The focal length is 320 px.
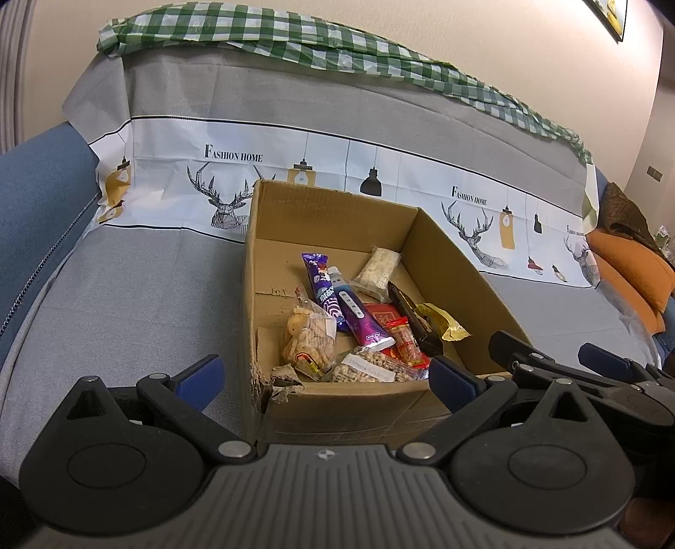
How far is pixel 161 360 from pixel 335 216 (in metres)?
0.334

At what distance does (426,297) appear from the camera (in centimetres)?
48.1

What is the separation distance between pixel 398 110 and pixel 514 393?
737mm

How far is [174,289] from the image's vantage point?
0.395m

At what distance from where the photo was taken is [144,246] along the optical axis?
1.434 ft

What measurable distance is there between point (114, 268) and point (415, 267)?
482 millimetres

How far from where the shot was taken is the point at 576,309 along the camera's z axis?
691 millimetres

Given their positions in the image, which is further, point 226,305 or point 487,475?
point 226,305

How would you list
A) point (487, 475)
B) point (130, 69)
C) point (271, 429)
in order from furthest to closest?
point (130, 69) → point (271, 429) → point (487, 475)

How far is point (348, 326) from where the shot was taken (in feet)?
1.248

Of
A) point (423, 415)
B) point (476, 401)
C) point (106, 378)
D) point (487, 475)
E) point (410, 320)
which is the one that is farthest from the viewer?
point (410, 320)

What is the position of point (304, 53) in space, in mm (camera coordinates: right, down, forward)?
(-51, -481, 532)

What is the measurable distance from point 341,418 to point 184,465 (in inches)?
6.92

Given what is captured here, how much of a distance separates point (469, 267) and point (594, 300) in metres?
0.820

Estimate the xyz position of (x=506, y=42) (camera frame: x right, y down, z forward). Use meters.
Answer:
(0.593, -0.802, 0.689)

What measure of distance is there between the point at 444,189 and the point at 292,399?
73.3cm

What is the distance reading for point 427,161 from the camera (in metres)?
0.727

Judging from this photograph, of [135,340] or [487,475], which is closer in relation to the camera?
[487,475]

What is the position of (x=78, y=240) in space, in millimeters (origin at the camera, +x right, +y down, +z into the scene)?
(-438, -73, 416)

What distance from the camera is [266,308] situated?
38.6 cm

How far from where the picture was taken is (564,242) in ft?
3.038

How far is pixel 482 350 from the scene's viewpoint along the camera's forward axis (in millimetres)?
355

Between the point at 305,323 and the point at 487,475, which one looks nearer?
the point at 487,475
